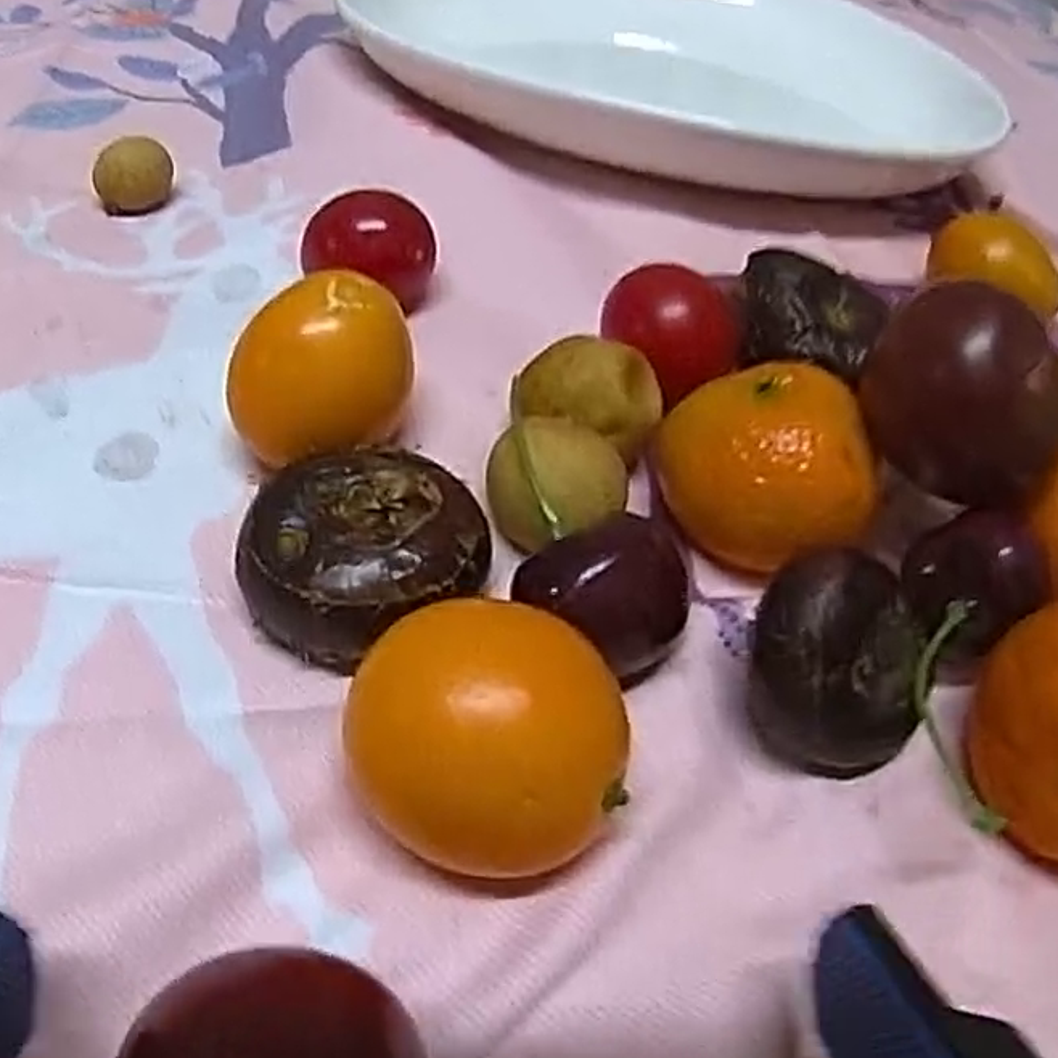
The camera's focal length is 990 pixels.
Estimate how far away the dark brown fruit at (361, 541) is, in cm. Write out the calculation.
Actual span: about 4.0 cm
Edge pixels: (249, 611), (459, 482)
Span in the image = sqrt((459 - 249)^2 + (611 - 482)^2) = 246 px
Depth = focal length * actual span / span in the image = 990 * 4.0 / 246 = 16.1 cm
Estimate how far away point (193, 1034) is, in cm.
9.8
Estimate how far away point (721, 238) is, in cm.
25.3
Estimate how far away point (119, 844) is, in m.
0.140
